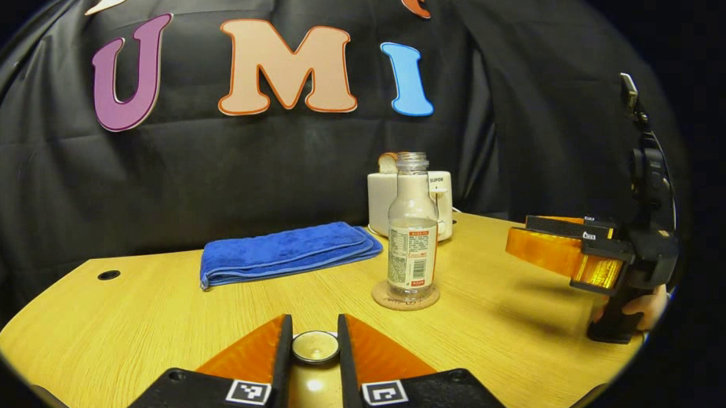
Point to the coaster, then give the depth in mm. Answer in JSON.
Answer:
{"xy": [406, 296], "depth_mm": 272}

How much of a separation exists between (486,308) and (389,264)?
0.133 meters

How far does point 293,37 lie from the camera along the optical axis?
0.490 metres

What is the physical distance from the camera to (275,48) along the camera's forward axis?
47.0 centimetres

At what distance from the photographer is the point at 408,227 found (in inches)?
10.12

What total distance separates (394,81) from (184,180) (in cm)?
62.5

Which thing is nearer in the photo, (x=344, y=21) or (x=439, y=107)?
(x=344, y=21)

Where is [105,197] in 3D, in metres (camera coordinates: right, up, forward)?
(-0.569, 0.023, 0.340)

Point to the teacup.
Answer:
(312, 393)

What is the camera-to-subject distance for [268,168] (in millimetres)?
524

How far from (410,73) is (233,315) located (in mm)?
795

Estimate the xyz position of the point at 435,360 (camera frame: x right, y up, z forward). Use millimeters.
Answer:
(70, -147, 169)

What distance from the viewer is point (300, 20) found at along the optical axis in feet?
1.602

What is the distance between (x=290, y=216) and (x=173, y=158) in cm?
31.1

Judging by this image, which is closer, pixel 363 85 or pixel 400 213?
pixel 400 213

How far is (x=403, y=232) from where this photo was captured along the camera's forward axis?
0.850ft

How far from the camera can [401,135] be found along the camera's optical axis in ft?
2.215

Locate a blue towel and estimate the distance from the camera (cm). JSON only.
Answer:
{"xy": [286, 250], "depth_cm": 42.9}

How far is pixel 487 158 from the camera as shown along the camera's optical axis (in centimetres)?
73.2

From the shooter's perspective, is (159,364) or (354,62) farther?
(354,62)
